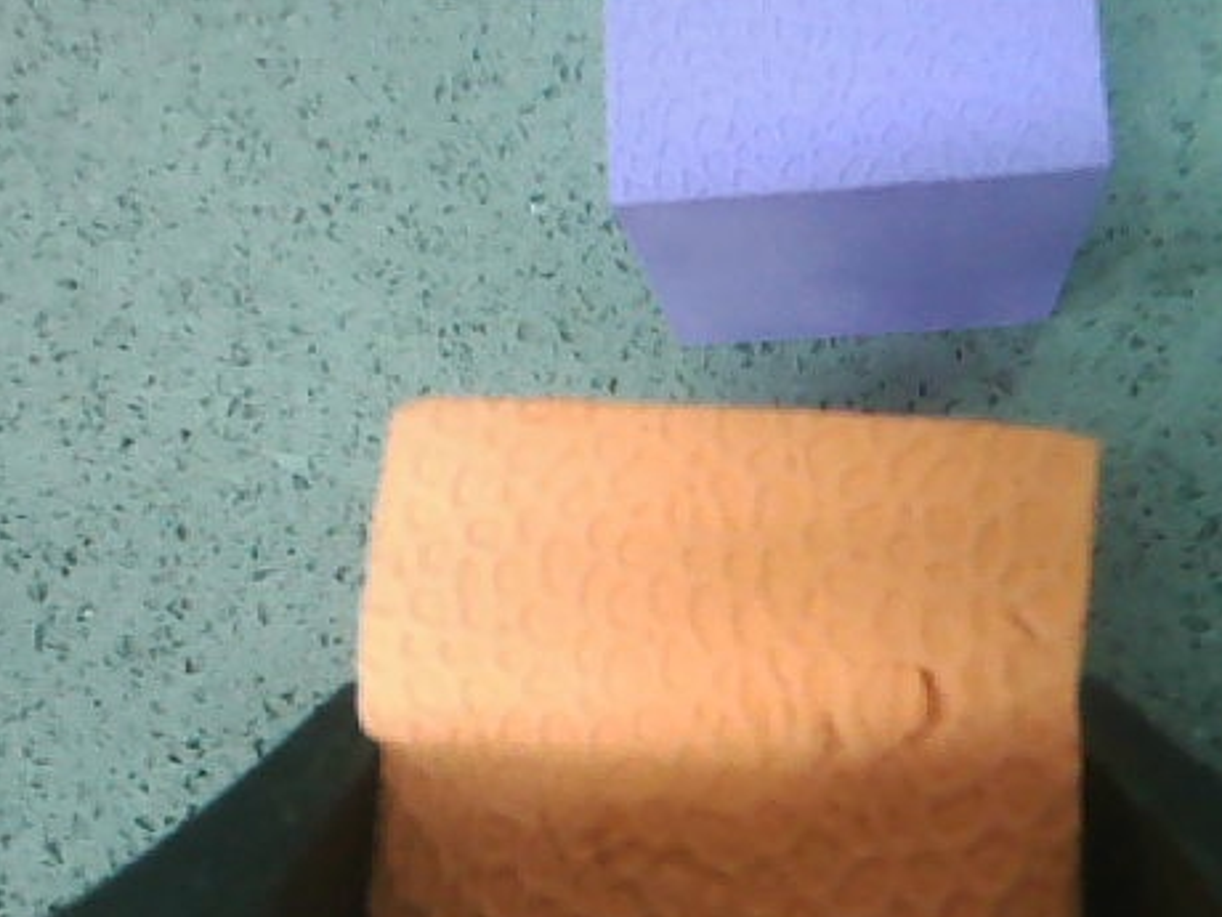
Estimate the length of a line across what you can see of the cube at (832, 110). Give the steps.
Physical span ≈ 6.0 cm
Edge pixels: (609, 115), (1106, 105)
Span in the image = √((1106 - 609)² + (115 - 105)²) = 497 px
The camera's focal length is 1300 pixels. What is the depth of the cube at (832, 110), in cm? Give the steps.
Depth = focal length × physical span / span in the image = 1300 × 6.0 / 497 = 15.7 cm
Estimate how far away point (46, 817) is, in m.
0.215
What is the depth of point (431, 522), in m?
0.103
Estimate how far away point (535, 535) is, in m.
0.102
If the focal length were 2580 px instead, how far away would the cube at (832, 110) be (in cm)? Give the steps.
Depth = focal length × physical span / span in the image = 2580 × 6.0 / 497 = 31.1 cm
